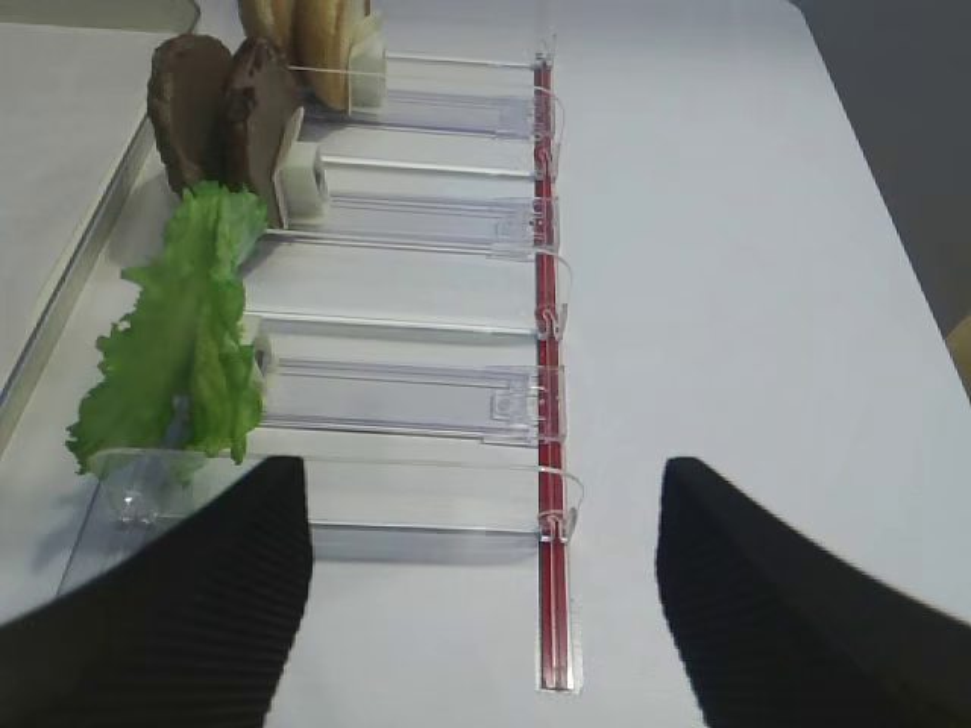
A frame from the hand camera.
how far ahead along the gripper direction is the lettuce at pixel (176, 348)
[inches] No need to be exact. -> 5
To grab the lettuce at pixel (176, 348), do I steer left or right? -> left
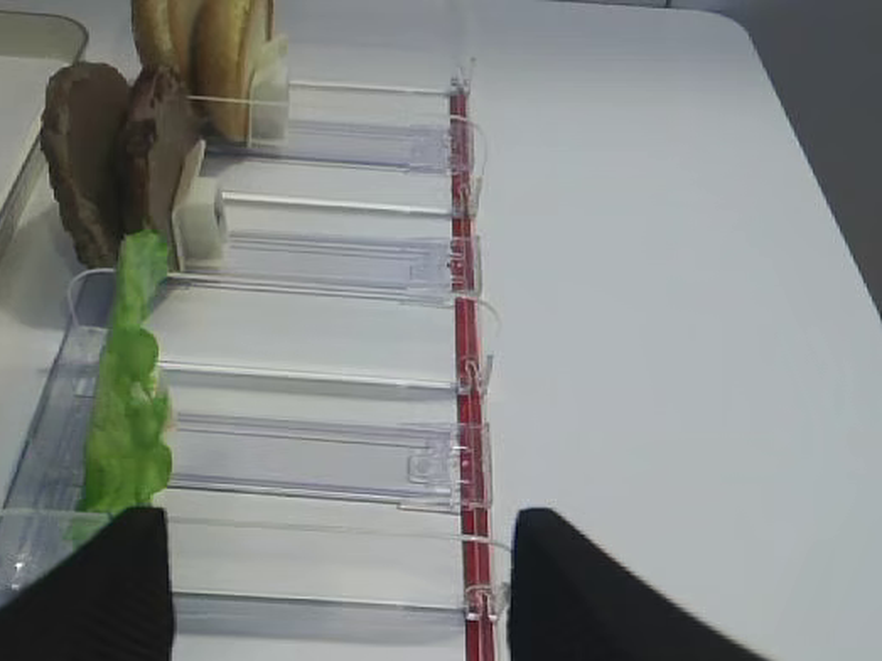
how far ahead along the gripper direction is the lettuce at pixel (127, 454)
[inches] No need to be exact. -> 5
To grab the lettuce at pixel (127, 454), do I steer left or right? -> left
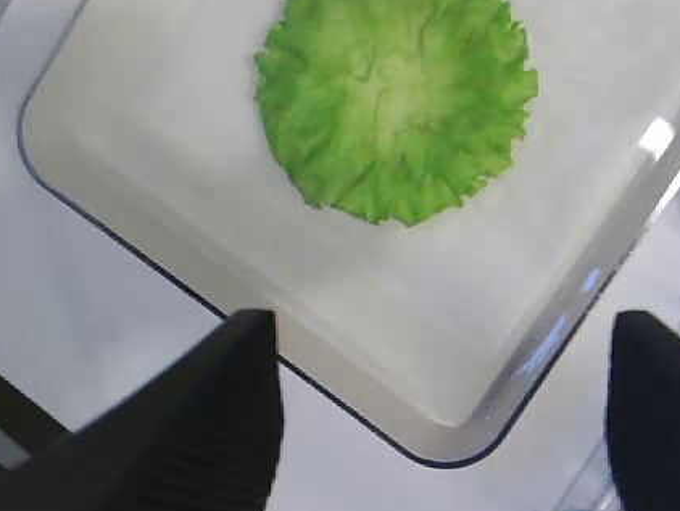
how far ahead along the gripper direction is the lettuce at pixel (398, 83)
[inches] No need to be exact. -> 8
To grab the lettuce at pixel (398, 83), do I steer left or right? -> left
